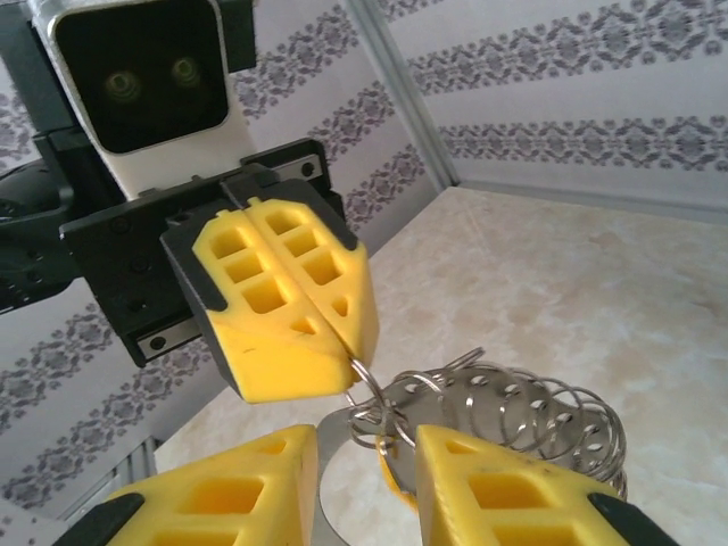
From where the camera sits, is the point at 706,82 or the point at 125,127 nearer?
the point at 125,127

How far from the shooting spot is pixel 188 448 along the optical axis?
2.230 feet

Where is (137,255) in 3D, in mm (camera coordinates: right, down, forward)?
(-77, -8, 151)

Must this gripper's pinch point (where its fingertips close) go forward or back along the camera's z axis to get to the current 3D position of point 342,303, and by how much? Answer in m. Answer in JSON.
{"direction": "forward", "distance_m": 0.032}

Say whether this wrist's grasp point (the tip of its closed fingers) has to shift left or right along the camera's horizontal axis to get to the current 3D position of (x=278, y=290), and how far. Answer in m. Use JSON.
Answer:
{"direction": "left", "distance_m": 0.025}

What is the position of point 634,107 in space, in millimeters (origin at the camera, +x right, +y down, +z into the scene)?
(317, -200, 520)

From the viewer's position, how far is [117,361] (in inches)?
27.75

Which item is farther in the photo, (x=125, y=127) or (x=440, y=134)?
(x=440, y=134)

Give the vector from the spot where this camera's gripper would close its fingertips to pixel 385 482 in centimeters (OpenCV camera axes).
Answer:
(2.1, 17.9, 37.1)

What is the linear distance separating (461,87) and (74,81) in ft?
2.277

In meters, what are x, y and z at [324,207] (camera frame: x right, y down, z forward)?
(-0.013, -0.023, 0.148)

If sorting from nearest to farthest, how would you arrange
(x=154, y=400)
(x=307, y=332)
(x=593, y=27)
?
1. (x=307, y=332)
2. (x=593, y=27)
3. (x=154, y=400)

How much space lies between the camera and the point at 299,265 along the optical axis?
131 mm

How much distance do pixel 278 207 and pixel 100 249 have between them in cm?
5.9

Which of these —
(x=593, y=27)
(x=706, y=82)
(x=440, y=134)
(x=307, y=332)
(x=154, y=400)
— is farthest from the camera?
(x=440, y=134)

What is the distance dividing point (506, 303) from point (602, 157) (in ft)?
0.802

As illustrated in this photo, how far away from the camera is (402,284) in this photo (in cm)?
71.4

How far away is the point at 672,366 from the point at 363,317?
0.398 m

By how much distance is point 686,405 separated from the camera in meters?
0.371

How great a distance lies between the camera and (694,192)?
1.729 feet

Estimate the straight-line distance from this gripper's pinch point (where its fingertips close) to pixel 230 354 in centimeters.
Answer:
4.8

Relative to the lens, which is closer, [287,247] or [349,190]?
[287,247]

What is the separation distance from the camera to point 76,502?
0.718m

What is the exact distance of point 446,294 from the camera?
0.640 m

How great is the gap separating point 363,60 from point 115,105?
0.733 m

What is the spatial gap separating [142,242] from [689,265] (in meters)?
0.526

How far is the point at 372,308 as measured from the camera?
135 millimetres
